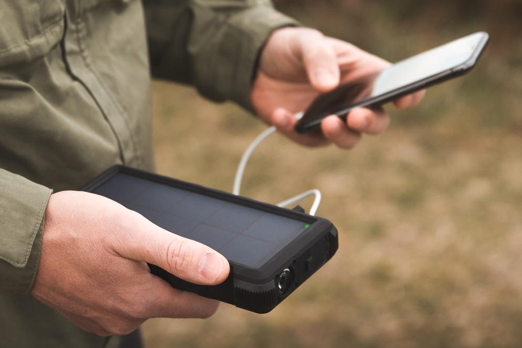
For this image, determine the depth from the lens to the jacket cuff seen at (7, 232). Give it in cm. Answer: 63.7 centimetres
